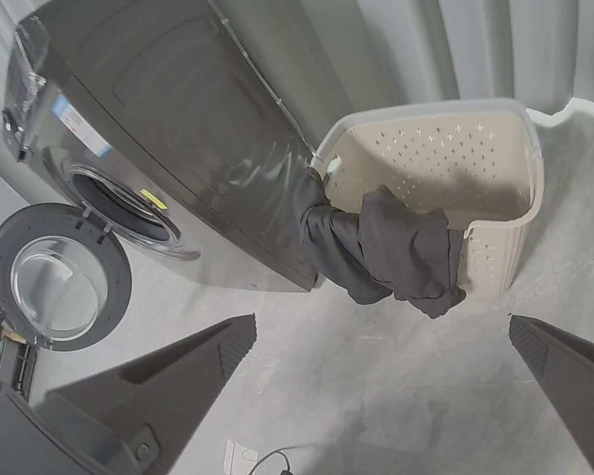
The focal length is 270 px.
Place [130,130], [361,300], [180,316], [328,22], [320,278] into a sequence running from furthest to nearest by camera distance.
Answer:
1. [180,316]
2. [320,278]
3. [328,22]
4. [361,300]
5. [130,130]

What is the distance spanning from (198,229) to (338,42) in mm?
585

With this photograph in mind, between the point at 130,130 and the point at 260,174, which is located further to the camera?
the point at 260,174

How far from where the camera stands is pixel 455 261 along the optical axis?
34.5cm

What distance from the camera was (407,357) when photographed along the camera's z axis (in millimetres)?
566

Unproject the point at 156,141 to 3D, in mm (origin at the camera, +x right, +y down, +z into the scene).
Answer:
(-244, -148, 436)

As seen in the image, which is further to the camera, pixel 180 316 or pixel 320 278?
pixel 180 316

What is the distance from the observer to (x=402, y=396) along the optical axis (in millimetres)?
534

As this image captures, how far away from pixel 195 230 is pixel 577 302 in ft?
2.662

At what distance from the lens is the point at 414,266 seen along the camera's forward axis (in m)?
0.356

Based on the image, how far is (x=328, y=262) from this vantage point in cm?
46.5

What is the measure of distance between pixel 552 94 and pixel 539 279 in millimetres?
570

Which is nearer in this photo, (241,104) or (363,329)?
(241,104)

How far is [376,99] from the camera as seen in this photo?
74.9 cm

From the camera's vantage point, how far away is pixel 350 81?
2.278 feet

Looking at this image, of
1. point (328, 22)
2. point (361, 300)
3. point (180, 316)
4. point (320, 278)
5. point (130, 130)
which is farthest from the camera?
point (180, 316)

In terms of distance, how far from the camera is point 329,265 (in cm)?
46.9

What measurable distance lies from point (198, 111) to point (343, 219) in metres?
0.354

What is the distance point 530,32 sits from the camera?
39.1 centimetres

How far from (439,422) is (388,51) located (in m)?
0.936

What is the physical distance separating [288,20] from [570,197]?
36.24 inches

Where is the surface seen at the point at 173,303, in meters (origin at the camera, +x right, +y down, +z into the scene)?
(-0.533, 0.289, 1.182)

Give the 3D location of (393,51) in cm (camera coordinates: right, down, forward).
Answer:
(24.7, -52.2, 61.3)
